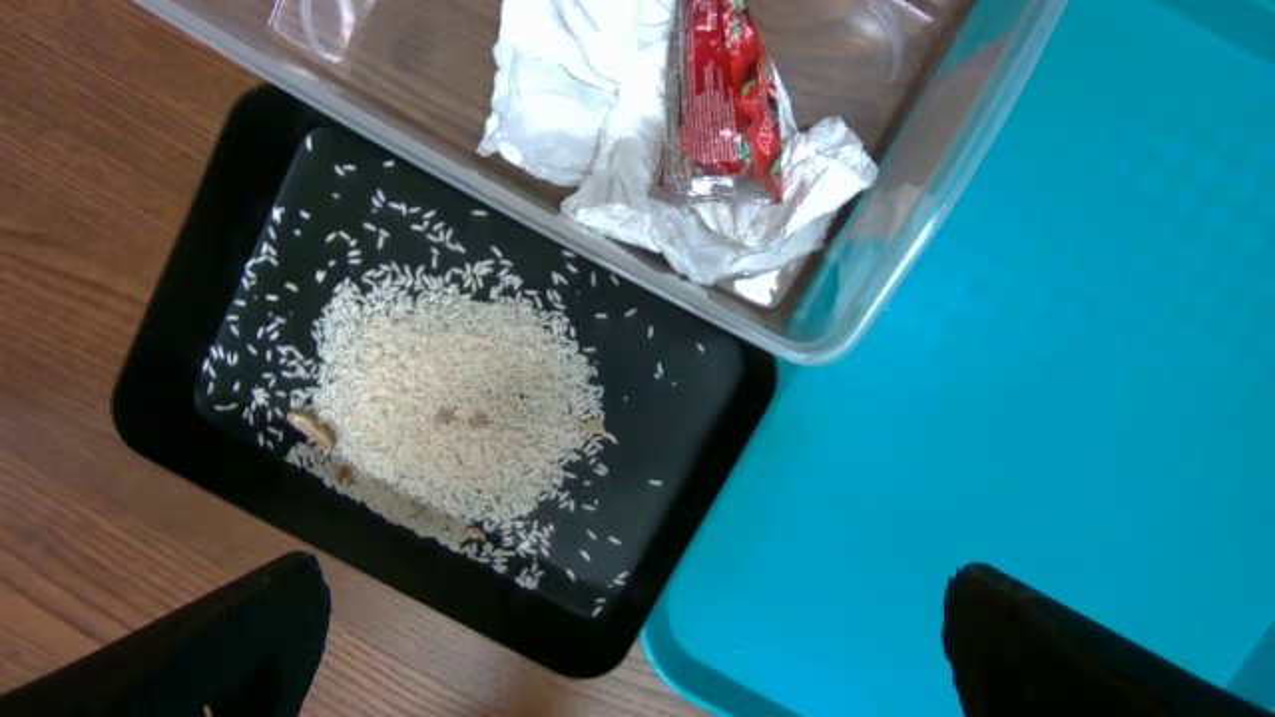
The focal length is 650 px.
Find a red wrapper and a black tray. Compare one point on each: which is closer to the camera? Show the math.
Red wrapper: at (724, 146), depth ≈ 26.3 cm
Black tray: at (542, 624), depth ≈ 33.1 cm
Comparison: 26.3 < 33.1
Closer: red wrapper
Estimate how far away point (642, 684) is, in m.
0.345
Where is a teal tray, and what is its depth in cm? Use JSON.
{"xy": [1032, 435], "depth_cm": 31.9}
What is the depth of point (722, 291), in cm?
30.4
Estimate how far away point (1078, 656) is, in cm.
6.8
